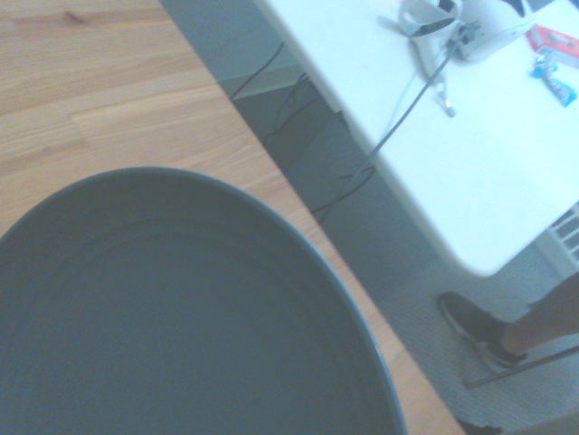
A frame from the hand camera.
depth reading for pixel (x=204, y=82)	637 mm
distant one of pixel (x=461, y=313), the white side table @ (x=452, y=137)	Pixel (x=461, y=313)
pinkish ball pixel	No pinkish ball visible
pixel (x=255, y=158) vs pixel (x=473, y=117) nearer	Pixel (x=255, y=158)
